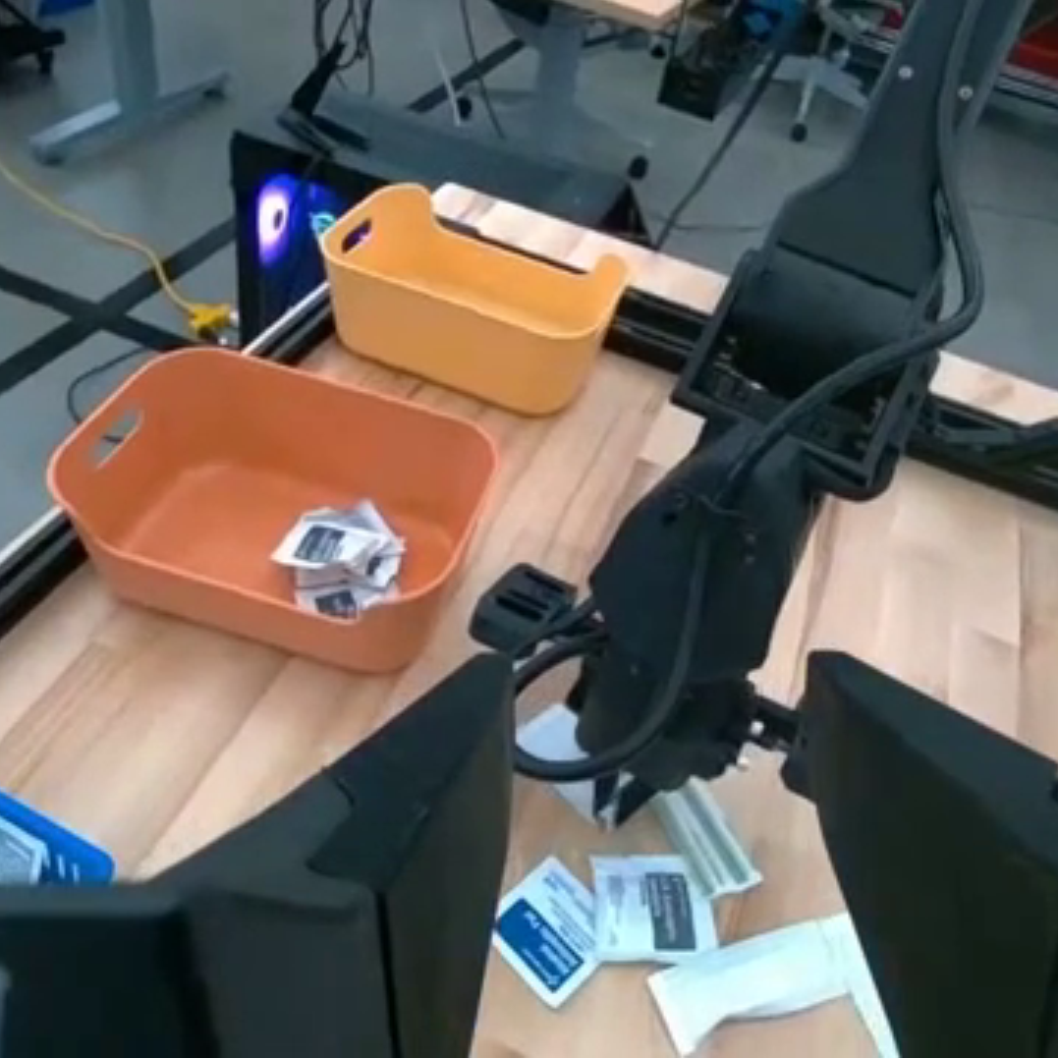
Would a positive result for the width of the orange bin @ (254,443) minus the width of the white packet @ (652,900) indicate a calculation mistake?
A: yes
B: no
B
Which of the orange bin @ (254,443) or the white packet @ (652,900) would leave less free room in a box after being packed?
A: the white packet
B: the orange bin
B
